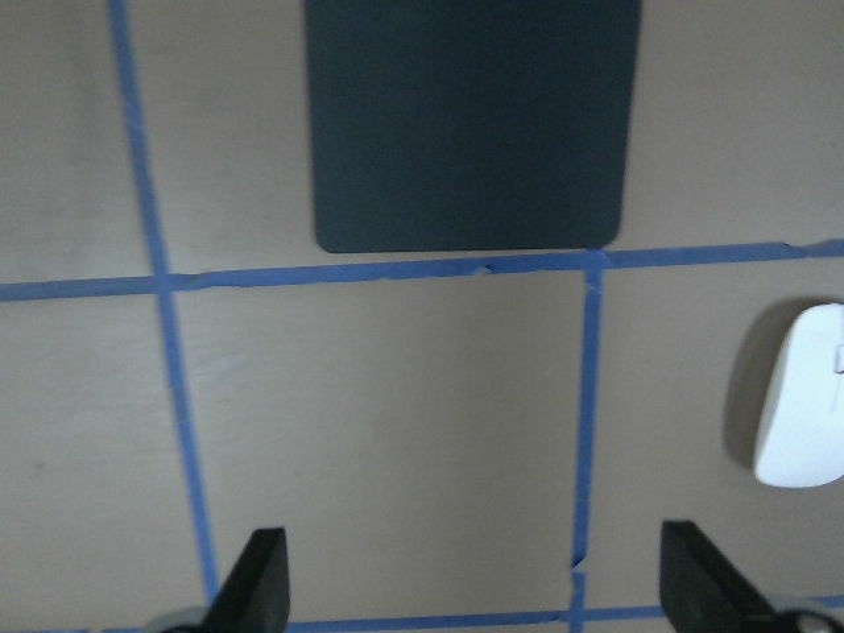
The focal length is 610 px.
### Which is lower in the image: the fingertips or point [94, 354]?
The fingertips.

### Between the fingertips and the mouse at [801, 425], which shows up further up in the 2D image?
The mouse at [801, 425].

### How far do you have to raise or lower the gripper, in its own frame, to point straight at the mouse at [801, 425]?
2.6 cm down.

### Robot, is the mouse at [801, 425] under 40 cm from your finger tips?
Yes.

